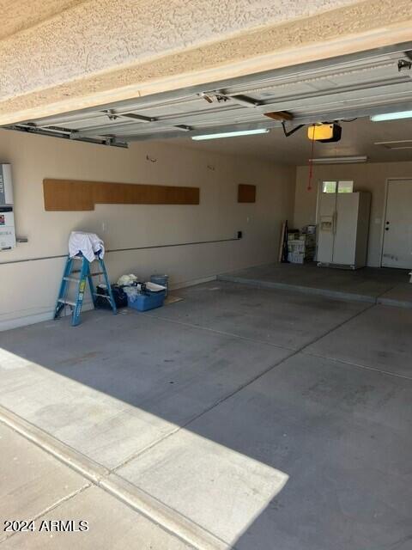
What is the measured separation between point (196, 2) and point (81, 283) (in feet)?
13.9

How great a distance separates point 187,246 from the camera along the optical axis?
742 centimetres

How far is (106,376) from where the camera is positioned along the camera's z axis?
361cm

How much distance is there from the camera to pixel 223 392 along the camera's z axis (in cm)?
332

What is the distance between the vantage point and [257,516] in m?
2.00

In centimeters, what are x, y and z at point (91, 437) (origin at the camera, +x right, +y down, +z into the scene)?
(-76, 108, 266)

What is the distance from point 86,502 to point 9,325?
11.2 ft

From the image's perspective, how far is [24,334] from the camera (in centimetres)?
474

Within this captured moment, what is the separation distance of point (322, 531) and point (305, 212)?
30.7ft

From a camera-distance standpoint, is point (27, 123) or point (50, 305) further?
point (50, 305)

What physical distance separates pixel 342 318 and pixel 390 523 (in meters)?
3.72

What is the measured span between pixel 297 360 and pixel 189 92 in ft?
8.78

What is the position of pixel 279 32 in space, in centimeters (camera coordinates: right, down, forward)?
(22, -73, 121)

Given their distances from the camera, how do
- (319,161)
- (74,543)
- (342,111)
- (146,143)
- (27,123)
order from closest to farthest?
(74,543)
(342,111)
(27,123)
(146,143)
(319,161)

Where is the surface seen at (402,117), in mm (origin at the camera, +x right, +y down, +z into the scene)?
(1848, -1477, 3777)

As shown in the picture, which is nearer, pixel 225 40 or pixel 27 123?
pixel 225 40

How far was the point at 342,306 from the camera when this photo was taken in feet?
20.3

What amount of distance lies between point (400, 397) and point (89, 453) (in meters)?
2.42

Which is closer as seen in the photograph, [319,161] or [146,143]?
[146,143]

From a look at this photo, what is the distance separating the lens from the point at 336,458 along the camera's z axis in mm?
2471

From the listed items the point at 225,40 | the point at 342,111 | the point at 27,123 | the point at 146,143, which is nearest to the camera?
the point at 225,40

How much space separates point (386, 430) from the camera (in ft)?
9.09

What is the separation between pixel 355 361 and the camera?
3.99 meters
